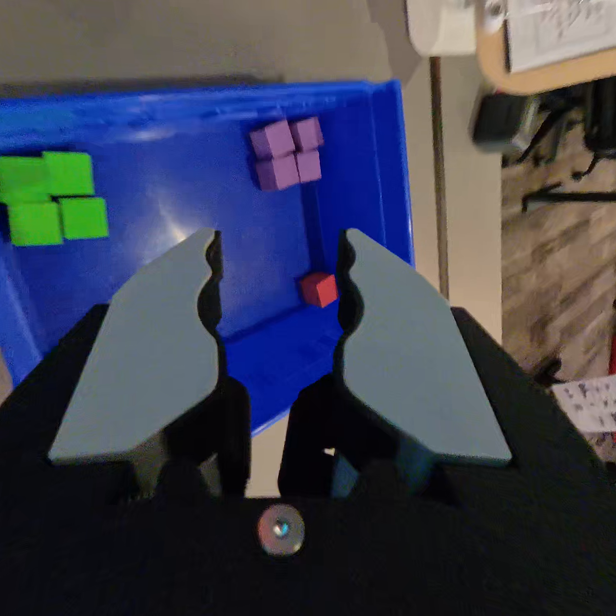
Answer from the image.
nearest pick (the point at 525,199, the point at 201,212): the point at 201,212
nearest pick (the point at 427,56, the point at 39,45): the point at 39,45
nearest pick (the point at 417,164, the point at 336,13): the point at 336,13
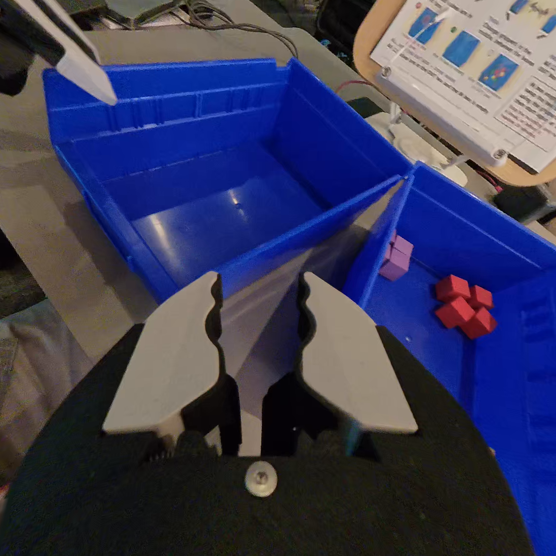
nearest pick (the point at 45,403, the point at 306,6): the point at 45,403
nearest pick (the point at 367,316, the point at 456,480): the point at 456,480
nearest pick (the point at 399,205, the point at 320,312): the point at 320,312
